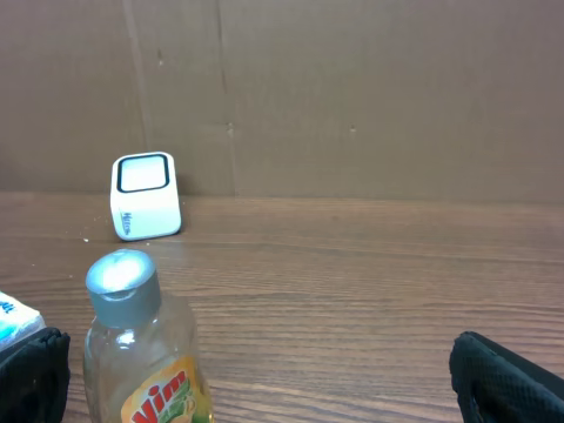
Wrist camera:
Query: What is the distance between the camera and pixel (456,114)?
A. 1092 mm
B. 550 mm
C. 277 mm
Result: B. 550 mm
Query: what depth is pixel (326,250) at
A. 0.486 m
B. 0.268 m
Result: A. 0.486 m
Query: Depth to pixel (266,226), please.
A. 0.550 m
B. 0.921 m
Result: A. 0.550 m
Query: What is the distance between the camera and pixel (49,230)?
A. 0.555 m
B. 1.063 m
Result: A. 0.555 m
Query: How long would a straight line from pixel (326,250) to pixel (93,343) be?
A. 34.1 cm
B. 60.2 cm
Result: A. 34.1 cm
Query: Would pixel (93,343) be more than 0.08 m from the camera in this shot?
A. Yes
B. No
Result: A. Yes
